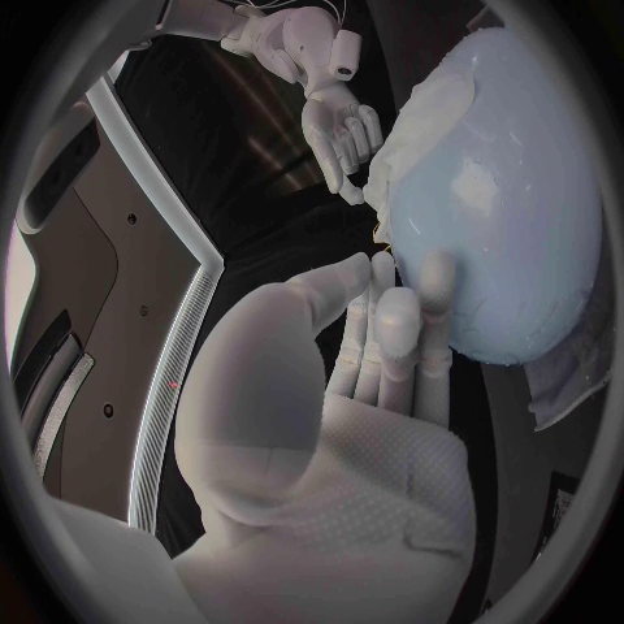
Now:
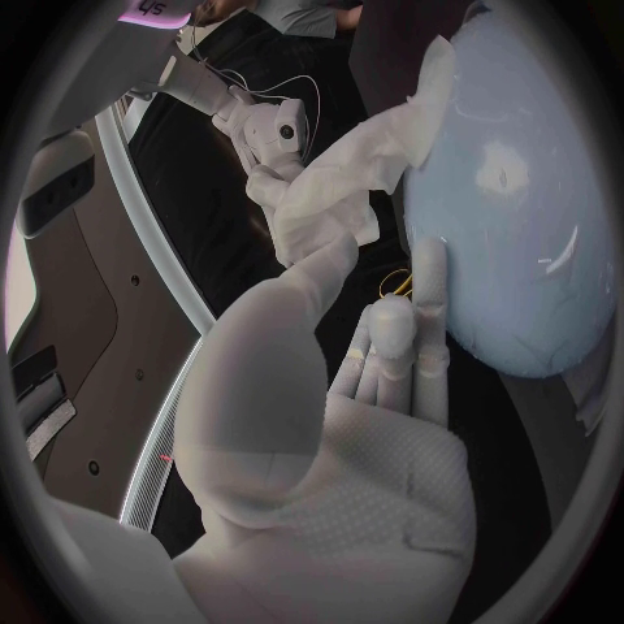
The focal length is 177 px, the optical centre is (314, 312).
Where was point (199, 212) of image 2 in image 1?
[194, 139]
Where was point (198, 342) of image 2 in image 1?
[198, 270]
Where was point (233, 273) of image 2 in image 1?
[231, 198]
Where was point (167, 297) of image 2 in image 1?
[165, 229]
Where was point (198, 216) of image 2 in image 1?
[192, 143]
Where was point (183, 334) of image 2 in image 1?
[184, 263]
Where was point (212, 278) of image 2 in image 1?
[210, 204]
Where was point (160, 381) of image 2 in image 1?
[164, 313]
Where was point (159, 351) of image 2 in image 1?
[161, 284]
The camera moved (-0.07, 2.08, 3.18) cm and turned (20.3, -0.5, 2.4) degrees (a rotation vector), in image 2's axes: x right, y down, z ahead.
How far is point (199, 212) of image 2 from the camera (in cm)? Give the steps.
In image 1: (194, 139)
Lens distortion: too large to triangulate
Depth by eye ≈ 100.8 cm
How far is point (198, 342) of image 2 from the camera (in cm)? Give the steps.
In image 1: (198, 270)
Lens distortion: too large to triangulate
Depth by eye ≈ 127.8 cm
